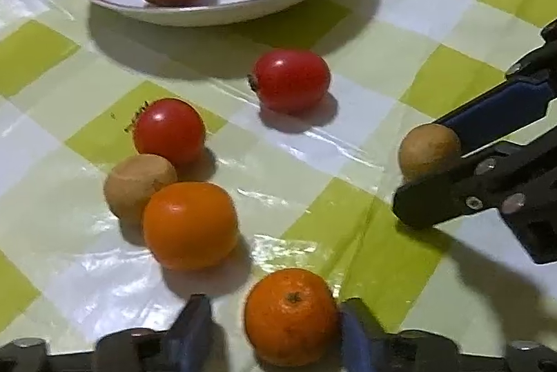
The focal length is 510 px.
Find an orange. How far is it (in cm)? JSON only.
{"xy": [290, 314], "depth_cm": 13.7}
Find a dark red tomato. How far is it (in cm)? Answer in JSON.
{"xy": [290, 81], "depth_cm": 21.5}
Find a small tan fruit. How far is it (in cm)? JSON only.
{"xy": [136, 178], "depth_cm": 18.0}
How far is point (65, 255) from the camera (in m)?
0.185
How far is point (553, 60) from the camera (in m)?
0.162
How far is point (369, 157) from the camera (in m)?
0.211
